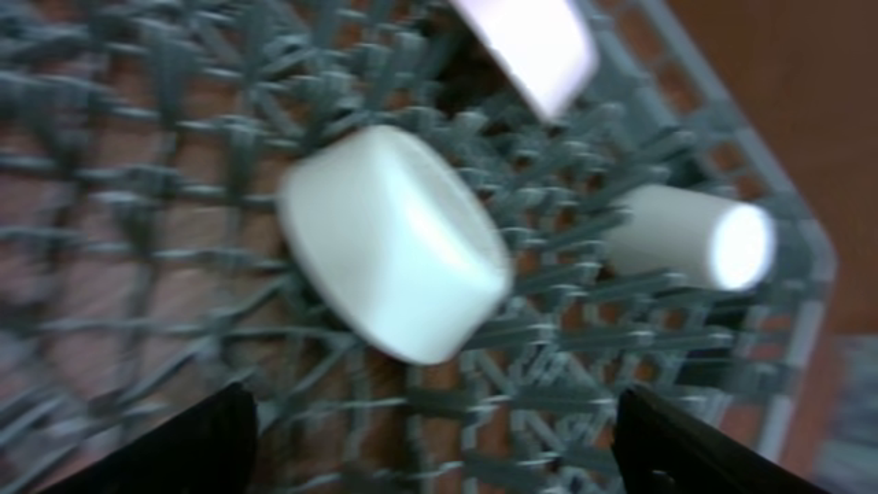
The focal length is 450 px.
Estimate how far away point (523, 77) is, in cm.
25.2
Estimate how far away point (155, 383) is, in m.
0.21
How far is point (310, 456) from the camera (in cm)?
24.2
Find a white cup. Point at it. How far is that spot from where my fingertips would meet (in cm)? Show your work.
Where the fingertips would meet: pixel (434, 408), depth ~ 9.5 cm
White cup: pixel (391, 232), depth ~ 18.0 cm
Ahead = object depth - fingertip depth = 18.0 - 9.5 = 8.5 cm
Right of the fingertips ~ -1.7 cm
Down from the fingertips ~ -4.0 cm
Straight-line distance = sqrt(ahead**2 + right**2 + down**2) = sqrt(8.5**2 + (-1.7)**2 + (-4.0)**2) = 9.5 cm
